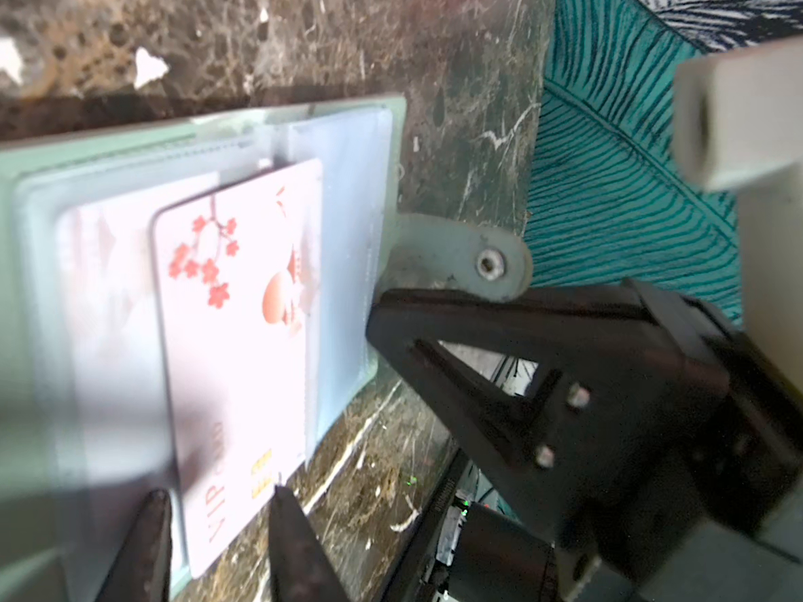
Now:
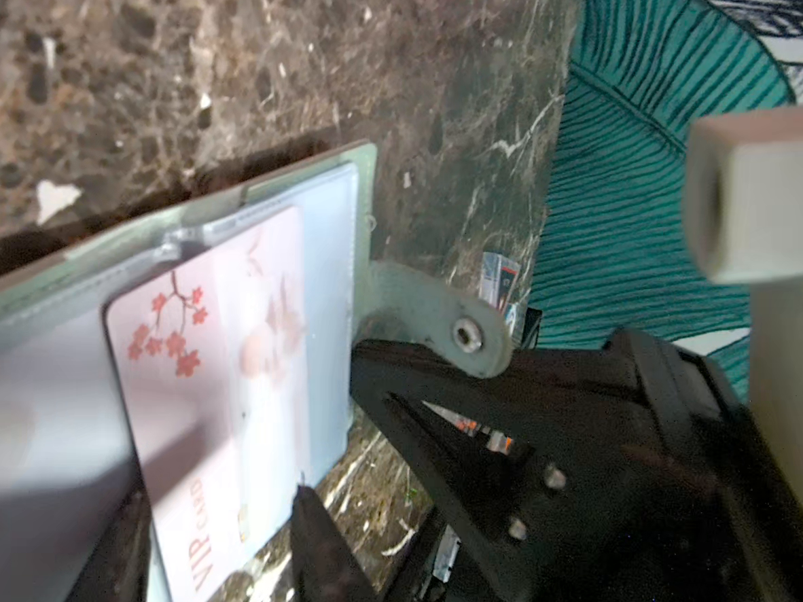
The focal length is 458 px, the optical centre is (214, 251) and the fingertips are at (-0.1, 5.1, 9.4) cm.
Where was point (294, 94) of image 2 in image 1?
[331, 32]
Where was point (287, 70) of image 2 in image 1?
[326, 7]
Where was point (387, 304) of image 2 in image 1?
[408, 253]
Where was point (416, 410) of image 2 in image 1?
[440, 354]
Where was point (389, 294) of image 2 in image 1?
[408, 236]
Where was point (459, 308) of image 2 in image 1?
[483, 241]
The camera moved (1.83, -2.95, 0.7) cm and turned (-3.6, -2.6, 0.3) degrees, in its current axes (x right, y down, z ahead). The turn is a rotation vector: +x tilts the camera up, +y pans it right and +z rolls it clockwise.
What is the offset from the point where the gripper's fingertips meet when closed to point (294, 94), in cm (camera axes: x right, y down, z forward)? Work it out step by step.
Match in image 1: (331, 32)
Lens distortion: small
With the camera's turn undone = (331, 32) rotated by (3.6, 2.6, -0.3) degrees = (356, -8)
Shift in y = -8 - 94 = -102 px
Pixels from centre = -8 - 251 = -259 px
Depth = (focal length * move down - pixels from centre * move ahead) / shift = (458 * (-2.95) - (-259) * 0.7) / (-102) = (-1351.1 - (-181.3)) / (-102) = -1169.8 / (-102) = 11.5 cm
Right of the camera ~ 2.0 cm
Down from the camera ~ -3.7 cm
Offset = (right, down, depth) - fingertips = (2.0, -3.7, 11.5) - (-0.1, 5.1, 9.4) = (2.1, -8.8, 2.1) cm
Between the fingers? no
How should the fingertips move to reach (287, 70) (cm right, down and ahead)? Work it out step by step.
Match in image 1: (326, 7)
Lens distortion: small
With the camera's turn undone = (326, 7) rotated by (3.6, 2.6, -0.3) degrees = (351, -35)
Shift in y = -35 - 70 = -105 px
Pixels from centre = -35 - 251 = -286 px
Depth = (focal length * move down - pixels from centre * move ahead) / shift = (458 * (-2.95) - (-286) * 0.7) / (-105) = (-1351.1 - (-200.2)) / (-105) = -1150.9 / (-105) = 11.0 cm
Right of the camera ~ 1.7 cm
Down from the camera ~ -4.1 cm
Offset = (right, down, depth) - fingertips = (1.7, -4.1, 11.0) - (-0.1, 5.1, 9.4) = (1.8, -9.2, 1.6) cm
Between the fingers? no
